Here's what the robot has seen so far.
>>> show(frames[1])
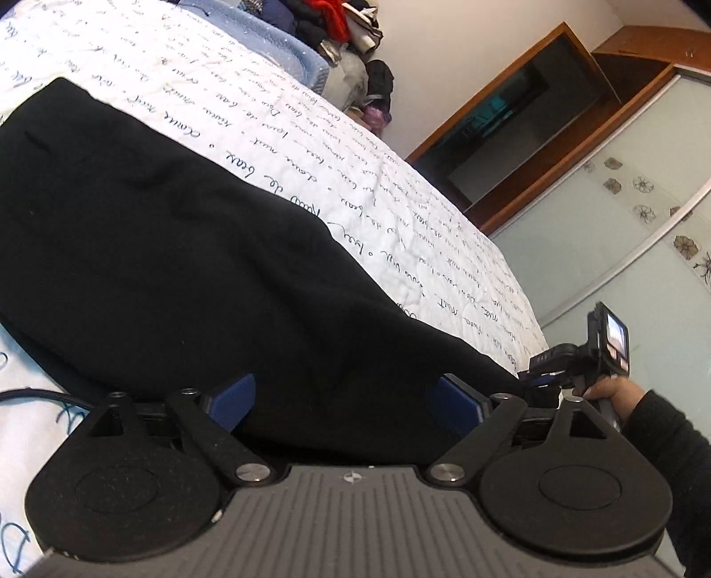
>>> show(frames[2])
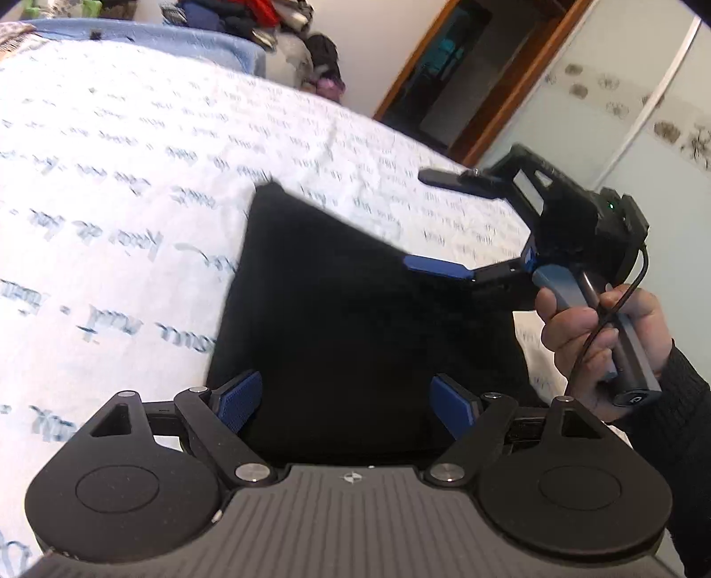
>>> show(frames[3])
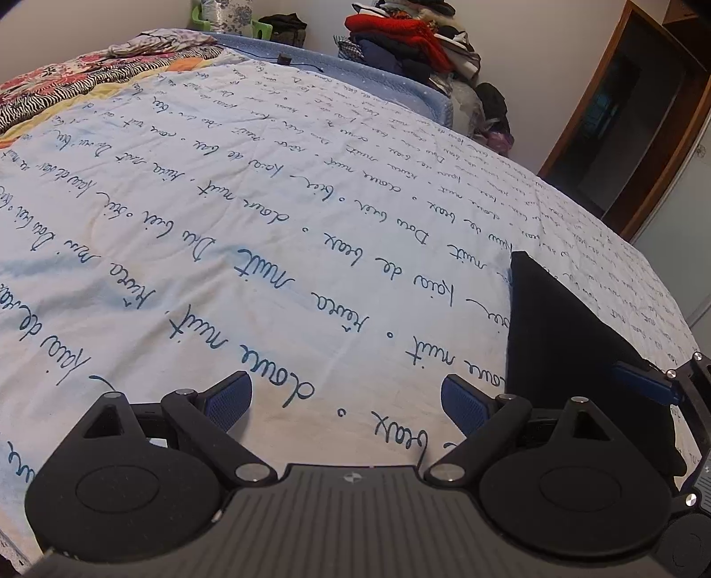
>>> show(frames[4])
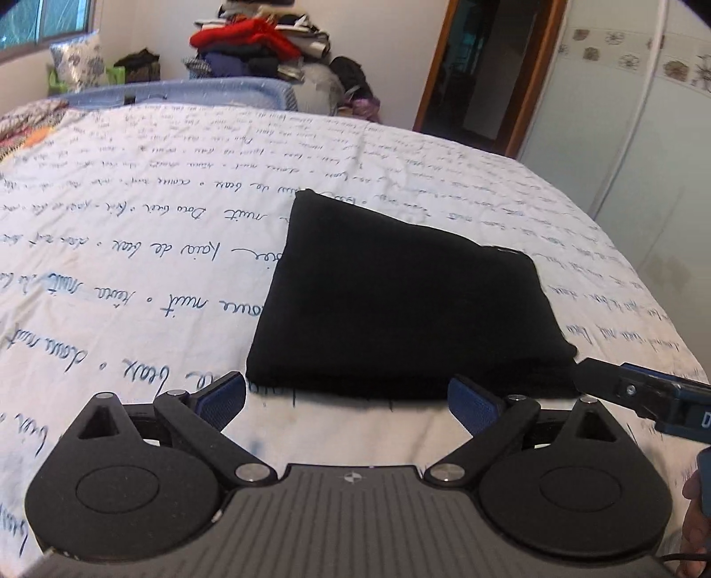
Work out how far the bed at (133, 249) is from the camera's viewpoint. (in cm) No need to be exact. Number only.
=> 26
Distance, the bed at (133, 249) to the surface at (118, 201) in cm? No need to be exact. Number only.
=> 11
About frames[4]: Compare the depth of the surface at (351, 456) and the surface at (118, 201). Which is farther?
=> surface at (118, 201)
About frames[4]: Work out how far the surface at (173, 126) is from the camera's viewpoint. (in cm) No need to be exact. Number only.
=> 53
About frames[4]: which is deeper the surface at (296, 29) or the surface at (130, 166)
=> surface at (296, 29)
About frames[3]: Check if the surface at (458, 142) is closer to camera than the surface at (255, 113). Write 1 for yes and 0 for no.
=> 0
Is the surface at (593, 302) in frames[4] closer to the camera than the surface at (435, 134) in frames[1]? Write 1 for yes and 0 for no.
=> 1
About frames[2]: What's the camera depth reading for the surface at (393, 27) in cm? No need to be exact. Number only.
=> 184
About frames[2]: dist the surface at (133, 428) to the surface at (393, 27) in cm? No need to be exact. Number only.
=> 273
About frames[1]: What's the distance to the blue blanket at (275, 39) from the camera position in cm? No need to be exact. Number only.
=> 86
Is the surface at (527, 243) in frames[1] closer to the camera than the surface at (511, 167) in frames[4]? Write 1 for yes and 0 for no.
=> 0
